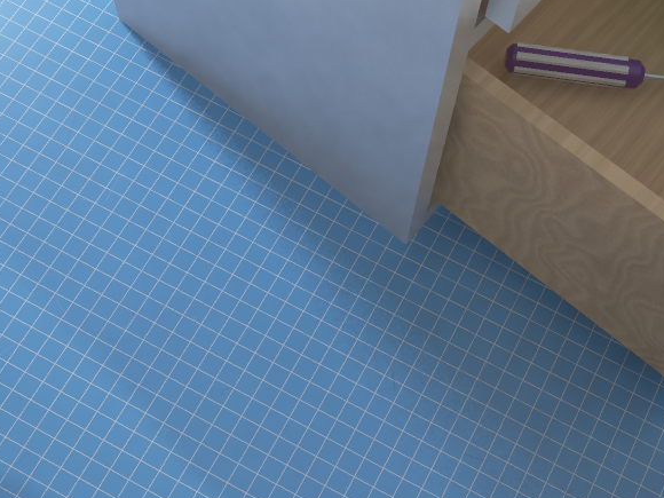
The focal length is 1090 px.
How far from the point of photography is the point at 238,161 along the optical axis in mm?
606

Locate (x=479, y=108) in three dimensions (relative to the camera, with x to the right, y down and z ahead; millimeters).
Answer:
(66, -63, 485)

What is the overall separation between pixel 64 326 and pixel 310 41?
198 millimetres

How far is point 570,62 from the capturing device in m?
0.60

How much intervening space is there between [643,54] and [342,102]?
0.21 m

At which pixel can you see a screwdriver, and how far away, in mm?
(593,69), 598 mm

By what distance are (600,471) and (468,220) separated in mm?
144

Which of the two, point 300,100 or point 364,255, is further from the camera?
point 364,255

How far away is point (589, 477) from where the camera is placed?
542mm

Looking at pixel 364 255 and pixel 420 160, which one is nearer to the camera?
pixel 420 160

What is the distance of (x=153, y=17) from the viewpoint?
1.978ft

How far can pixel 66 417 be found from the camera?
0.55m

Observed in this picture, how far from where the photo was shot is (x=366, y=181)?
56.4 centimetres

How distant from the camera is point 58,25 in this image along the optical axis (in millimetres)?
638

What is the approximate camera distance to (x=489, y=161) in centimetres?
51.3

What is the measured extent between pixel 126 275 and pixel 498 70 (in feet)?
0.77

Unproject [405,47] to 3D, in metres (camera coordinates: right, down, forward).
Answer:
(0.030, -0.081, 0.440)
